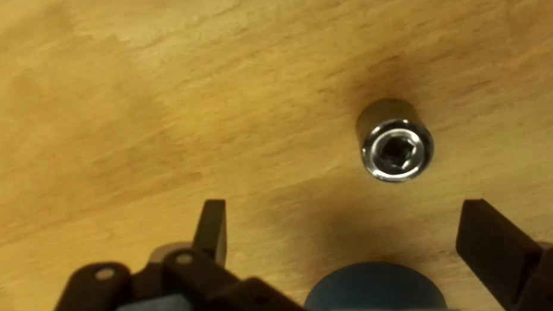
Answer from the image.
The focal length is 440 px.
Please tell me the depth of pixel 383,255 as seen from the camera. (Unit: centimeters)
21.8
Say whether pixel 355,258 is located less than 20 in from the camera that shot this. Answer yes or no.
Yes.
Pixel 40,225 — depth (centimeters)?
23.5
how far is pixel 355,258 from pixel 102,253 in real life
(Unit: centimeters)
13.8
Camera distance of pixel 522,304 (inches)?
3.5
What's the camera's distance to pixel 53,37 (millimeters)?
192
